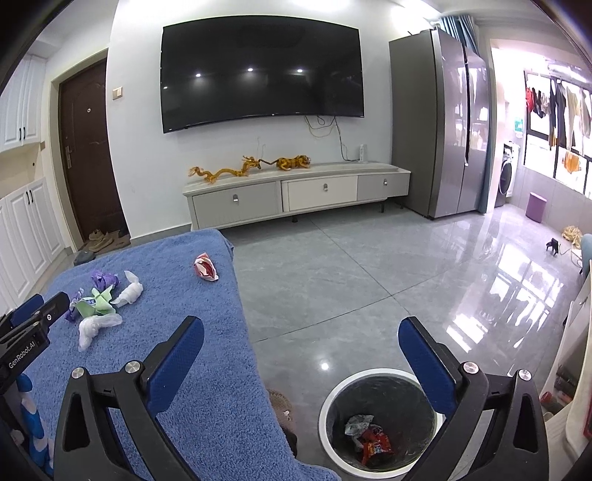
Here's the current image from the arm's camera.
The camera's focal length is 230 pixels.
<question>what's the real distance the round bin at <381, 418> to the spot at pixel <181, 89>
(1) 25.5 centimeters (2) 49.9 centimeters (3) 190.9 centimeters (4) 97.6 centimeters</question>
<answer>(3) 190.9 centimeters</answer>
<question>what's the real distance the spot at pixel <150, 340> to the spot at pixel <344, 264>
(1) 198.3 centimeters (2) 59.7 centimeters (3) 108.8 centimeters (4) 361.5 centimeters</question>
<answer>(3) 108.8 centimeters</answer>
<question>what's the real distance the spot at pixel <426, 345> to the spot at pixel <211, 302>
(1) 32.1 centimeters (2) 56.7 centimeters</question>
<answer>(1) 32.1 centimeters</answer>
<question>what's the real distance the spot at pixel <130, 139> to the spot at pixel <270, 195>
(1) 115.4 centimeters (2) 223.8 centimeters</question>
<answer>(1) 115.4 centimeters</answer>
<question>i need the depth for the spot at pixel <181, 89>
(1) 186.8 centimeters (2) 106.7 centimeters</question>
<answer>(2) 106.7 centimeters</answer>
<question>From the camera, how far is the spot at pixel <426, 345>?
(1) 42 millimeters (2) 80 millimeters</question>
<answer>(2) 80 millimeters</answer>
